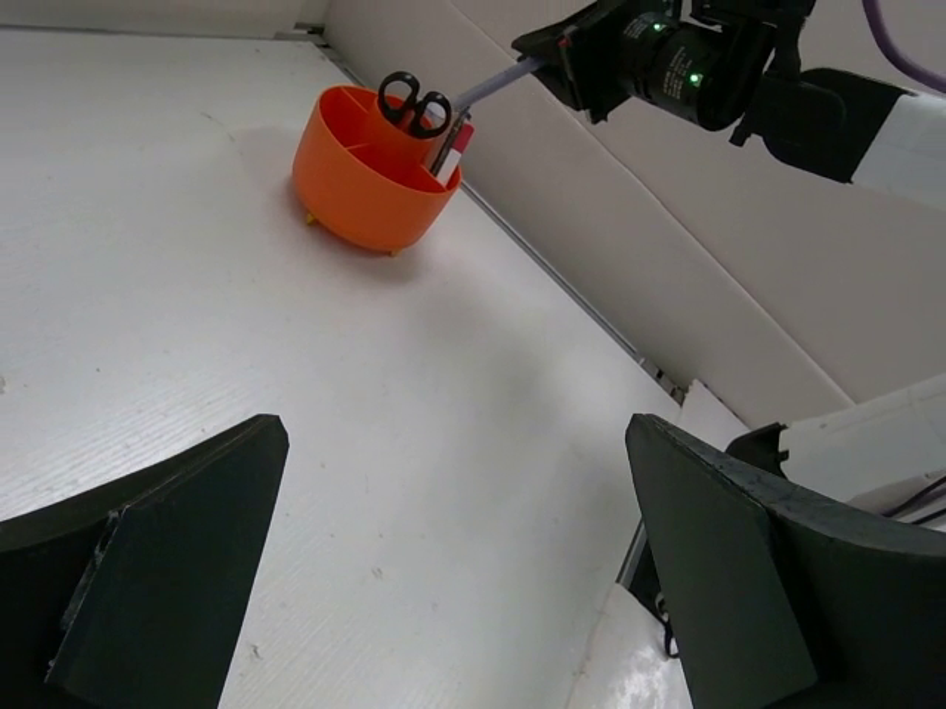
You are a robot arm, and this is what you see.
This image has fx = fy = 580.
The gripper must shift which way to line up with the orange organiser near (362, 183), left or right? Left
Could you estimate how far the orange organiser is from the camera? 498 mm
